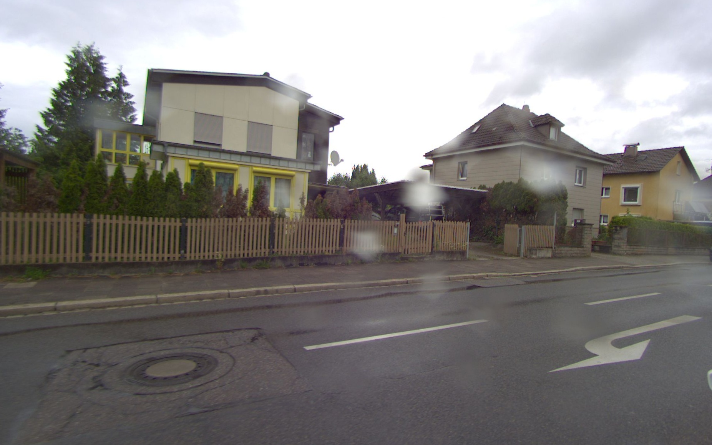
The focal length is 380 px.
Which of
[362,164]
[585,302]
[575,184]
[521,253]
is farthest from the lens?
[362,164]

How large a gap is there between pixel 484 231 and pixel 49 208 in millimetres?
17137

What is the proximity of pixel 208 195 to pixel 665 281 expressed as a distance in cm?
1254

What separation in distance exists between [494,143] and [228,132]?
16.5m

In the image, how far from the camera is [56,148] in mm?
32951

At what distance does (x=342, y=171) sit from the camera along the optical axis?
2862 cm

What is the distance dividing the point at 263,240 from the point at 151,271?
2.90 m

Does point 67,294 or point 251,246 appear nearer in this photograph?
point 67,294

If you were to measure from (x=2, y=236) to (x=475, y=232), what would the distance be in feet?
59.1

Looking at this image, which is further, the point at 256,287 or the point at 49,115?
the point at 49,115

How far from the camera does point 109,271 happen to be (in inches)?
316

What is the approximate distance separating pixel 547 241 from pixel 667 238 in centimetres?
1309

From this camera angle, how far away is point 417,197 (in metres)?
22.1

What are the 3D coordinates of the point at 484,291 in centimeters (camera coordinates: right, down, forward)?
(276, 142, 807)

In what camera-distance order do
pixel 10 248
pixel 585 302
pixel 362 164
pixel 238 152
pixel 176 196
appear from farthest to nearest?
pixel 362 164
pixel 238 152
pixel 176 196
pixel 10 248
pixel 585 302

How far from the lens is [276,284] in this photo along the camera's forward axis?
7678 millimetres

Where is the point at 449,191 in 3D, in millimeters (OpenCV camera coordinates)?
(4744, -1528, 19176)

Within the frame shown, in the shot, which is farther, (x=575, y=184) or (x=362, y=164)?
(x=362, y=164)

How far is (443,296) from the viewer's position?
499 inches

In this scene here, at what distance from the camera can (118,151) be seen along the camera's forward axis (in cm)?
2405

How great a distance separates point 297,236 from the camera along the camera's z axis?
10.6 meters

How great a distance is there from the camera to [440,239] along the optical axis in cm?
1292

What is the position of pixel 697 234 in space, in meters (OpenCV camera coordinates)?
(23.28, 0.79, 25.51)
